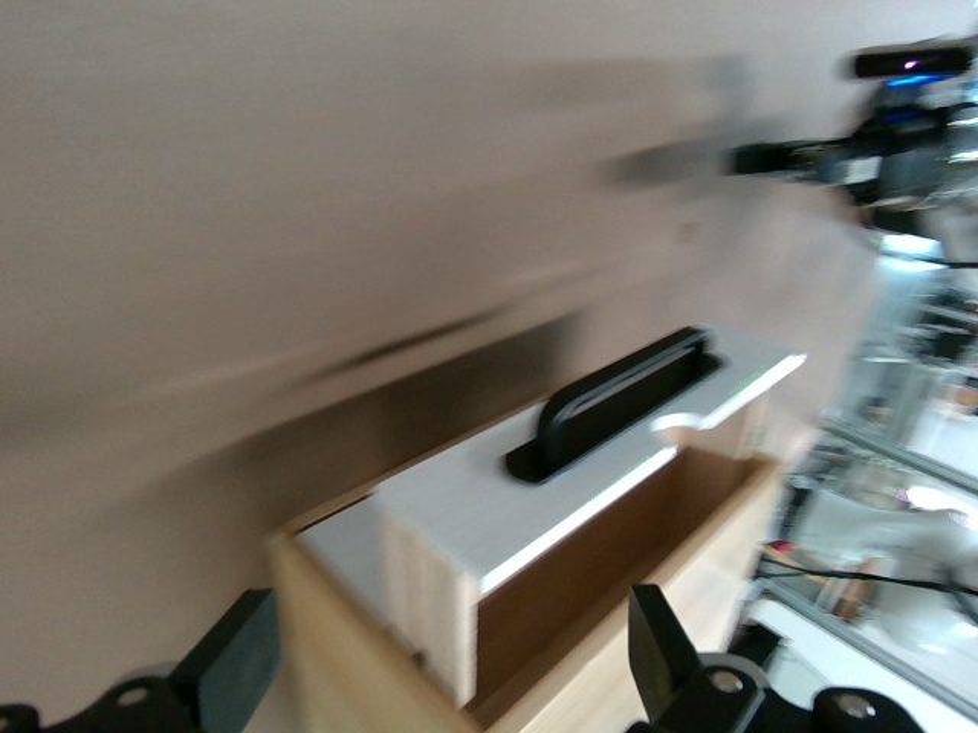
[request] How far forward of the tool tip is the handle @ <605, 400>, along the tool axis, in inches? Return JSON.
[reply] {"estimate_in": 6.5}
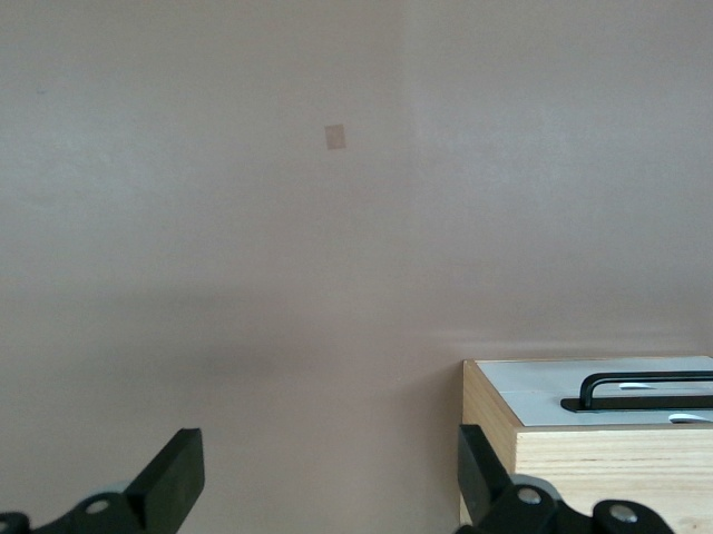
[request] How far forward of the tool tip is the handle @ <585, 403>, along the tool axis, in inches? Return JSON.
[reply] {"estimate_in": 10.1}
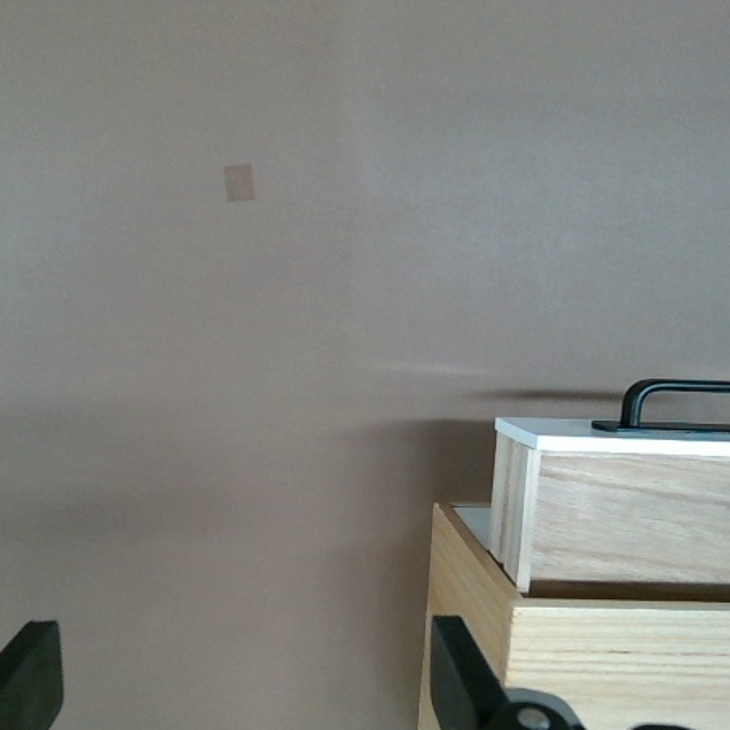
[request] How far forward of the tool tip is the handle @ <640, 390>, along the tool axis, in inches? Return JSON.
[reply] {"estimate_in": 9.5}
